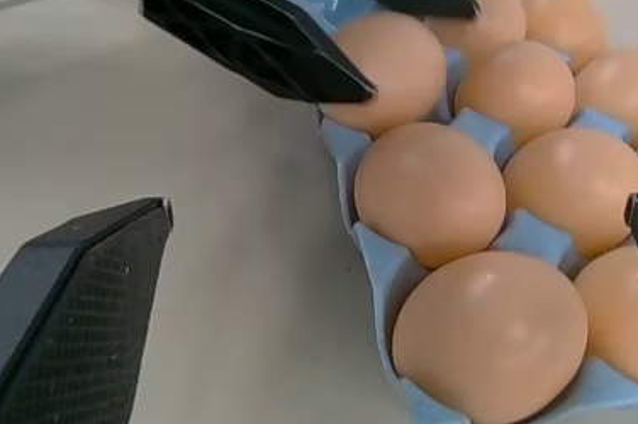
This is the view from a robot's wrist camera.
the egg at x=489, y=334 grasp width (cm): 4.3
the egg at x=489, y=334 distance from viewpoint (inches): 6.4
